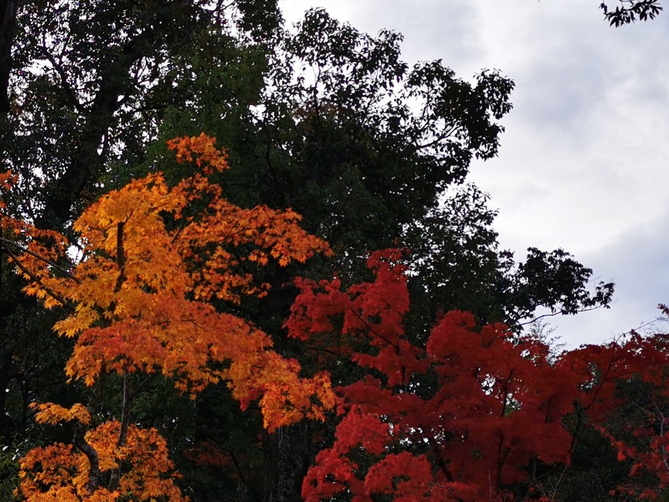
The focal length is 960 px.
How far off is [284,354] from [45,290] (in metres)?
6.24

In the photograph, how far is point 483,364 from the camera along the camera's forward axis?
39.0 feet

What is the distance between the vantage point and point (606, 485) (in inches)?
863

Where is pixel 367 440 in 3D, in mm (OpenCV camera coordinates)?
(361, 2227, 11376)

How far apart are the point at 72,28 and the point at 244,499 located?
10.2 meters

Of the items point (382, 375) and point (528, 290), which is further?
point (528, 290)

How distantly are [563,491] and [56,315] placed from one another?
1050 centimetres

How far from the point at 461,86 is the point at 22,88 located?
489 inches

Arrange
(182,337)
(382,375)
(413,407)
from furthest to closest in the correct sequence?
(382,375) > (413,407) > (182,337)

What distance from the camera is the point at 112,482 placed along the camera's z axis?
9.86m

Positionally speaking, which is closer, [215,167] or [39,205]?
[215,167]

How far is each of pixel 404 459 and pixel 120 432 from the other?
3.37m

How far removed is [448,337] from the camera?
11.7 meters

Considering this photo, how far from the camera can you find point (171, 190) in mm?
10381

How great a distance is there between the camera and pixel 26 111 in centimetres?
1910

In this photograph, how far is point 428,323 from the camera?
16.5m

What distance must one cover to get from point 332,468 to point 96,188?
8.80 m

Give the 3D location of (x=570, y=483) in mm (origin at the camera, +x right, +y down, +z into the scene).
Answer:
(4740, 4740, 20246)

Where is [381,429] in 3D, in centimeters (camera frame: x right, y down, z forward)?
(50, 203, 1101)

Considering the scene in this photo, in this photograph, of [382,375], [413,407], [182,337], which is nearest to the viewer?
[182,337]

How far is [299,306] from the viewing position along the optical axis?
13616 mm

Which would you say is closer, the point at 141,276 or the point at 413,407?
the point at 141,276

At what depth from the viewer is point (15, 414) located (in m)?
24.6
